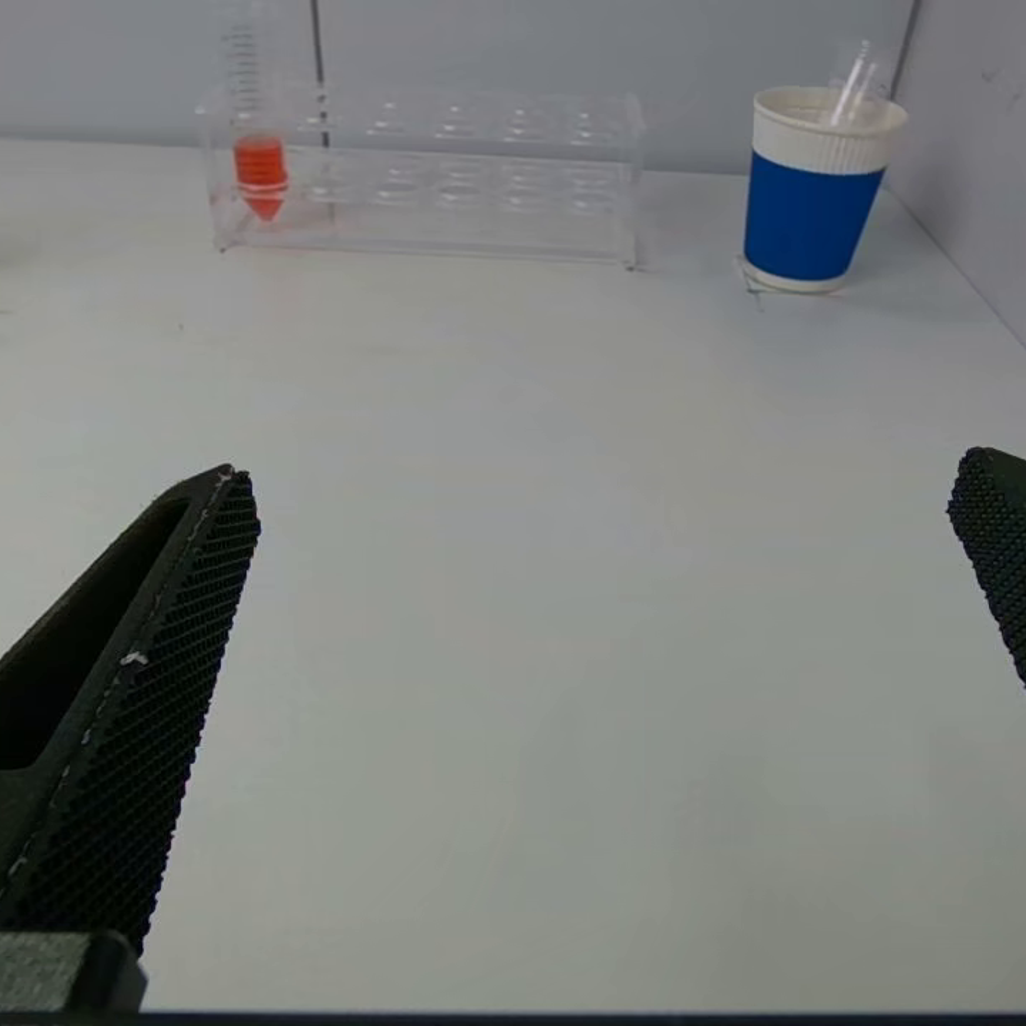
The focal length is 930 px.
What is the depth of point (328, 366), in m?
0.420
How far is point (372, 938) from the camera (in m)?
0.217
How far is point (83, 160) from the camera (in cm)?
62.2
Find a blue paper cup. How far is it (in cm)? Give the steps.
Pixel: (814, 180)
Edges: (816, 292), (831, 90)
Size in pixels = sqrt((831 - 816)**2 + (292 - 90)**2) = 203 px
Actual size ~ 11.0 cm
Distance from the camera = focal length * actual size / size in pixels = 930 * 11.0 / 203 = 50.4 cm
